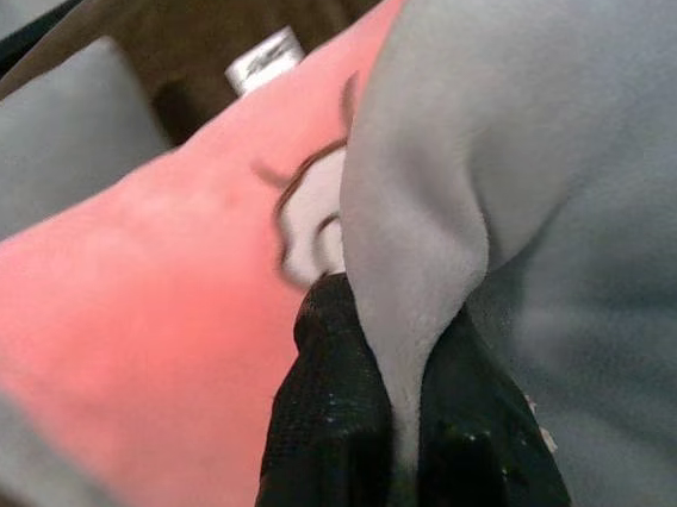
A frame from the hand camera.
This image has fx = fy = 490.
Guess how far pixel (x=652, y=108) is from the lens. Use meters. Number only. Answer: 0.071
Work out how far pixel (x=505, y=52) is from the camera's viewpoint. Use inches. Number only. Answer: 2.6
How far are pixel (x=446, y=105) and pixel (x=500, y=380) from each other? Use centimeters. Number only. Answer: 3.8
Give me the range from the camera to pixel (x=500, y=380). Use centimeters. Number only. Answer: 6.2
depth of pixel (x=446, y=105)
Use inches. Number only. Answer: 2.7
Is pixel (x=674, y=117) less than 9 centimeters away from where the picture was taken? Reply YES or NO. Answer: YES.
